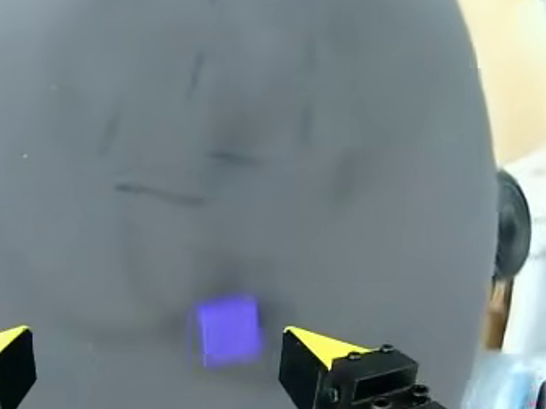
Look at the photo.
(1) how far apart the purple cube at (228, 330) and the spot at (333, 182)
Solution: Straight line: 121 mm.
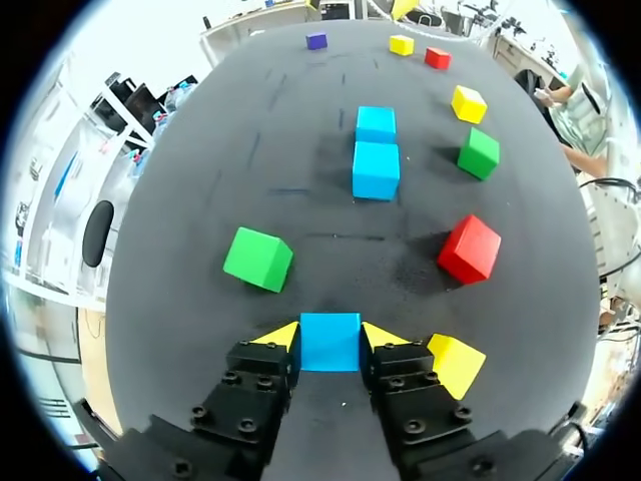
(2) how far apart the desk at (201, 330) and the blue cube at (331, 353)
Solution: Straight line: 112 mm.
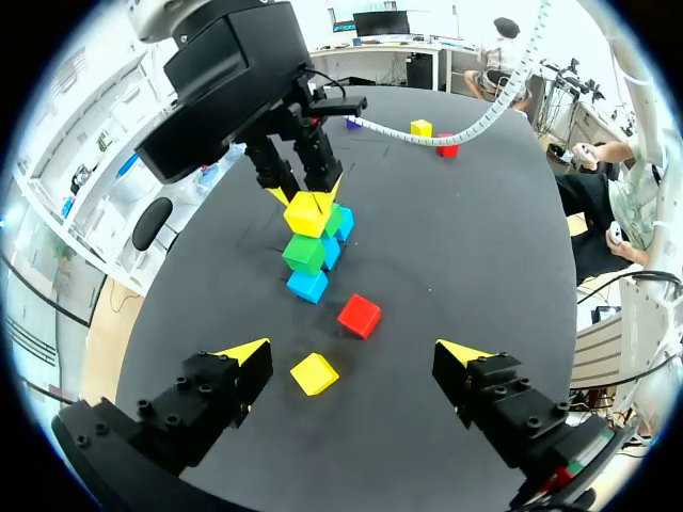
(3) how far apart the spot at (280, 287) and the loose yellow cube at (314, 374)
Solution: Straight line: 122 mm.
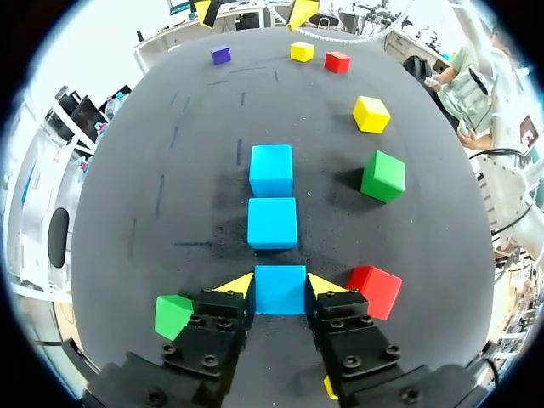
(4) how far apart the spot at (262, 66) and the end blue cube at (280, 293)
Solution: Straight line: 312 mm.
